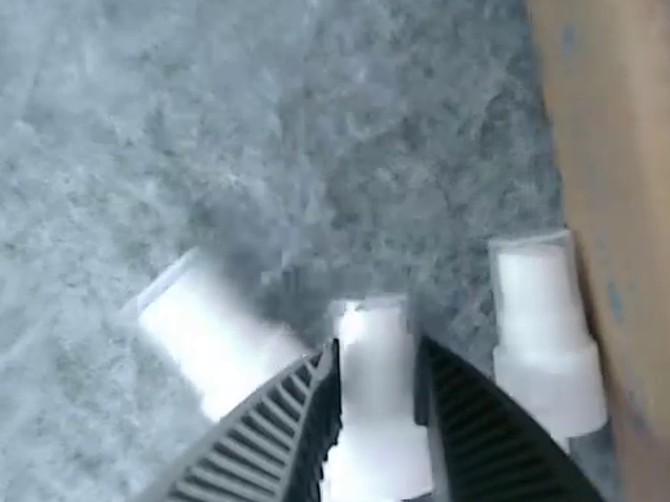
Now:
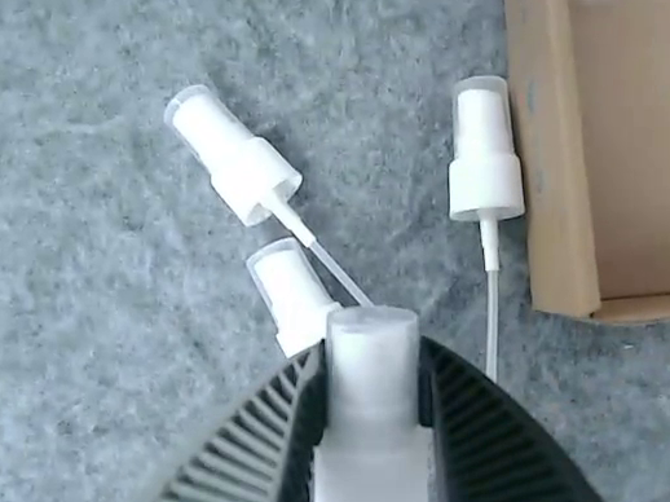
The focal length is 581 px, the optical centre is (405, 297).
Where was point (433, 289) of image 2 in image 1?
hidden
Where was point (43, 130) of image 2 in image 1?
out of view
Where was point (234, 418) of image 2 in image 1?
on the gripper
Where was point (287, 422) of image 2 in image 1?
on the gripper
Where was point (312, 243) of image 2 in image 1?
hidden
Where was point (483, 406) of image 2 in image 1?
on the gripper
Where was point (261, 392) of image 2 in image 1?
on the gripper
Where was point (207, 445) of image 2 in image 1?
on the gripper
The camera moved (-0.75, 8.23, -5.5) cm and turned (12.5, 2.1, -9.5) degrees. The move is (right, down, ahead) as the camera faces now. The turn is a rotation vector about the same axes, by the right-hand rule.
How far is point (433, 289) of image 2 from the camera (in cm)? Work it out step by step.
Same point in image 1: hidden, so can't triangulate
Depth ≈ 21.0 cm
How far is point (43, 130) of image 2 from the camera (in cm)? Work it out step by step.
Same point in image 1: out of view, so can't triangulate
Depth ≈ 21.9 cm
